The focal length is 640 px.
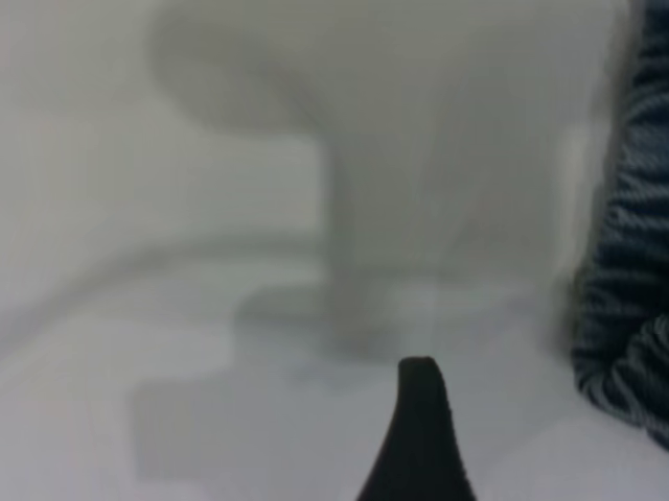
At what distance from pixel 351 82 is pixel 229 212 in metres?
0.04

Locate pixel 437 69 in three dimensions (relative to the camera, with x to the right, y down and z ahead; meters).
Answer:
(0.023, -0.045, 0.153)

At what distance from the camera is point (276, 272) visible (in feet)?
0.53

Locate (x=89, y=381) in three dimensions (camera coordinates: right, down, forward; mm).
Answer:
(-65, 32, 166)

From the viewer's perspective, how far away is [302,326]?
0.16 m

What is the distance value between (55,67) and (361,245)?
84 mm

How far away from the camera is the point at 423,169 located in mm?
157

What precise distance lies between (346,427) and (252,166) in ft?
0.24

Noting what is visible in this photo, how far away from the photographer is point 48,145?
6.08 inches

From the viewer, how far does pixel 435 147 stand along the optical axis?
15.7cm

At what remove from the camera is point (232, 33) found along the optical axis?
15.1 cm

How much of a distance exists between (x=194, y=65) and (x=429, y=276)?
77mm

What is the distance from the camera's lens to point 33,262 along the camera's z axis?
0.524 feet

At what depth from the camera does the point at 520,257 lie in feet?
0.53

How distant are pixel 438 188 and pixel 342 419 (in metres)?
0.07

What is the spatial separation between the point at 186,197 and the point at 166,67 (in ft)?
0.10

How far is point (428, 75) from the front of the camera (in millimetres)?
154

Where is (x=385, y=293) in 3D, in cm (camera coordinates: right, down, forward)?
(1.1, 0.9, 16.3)
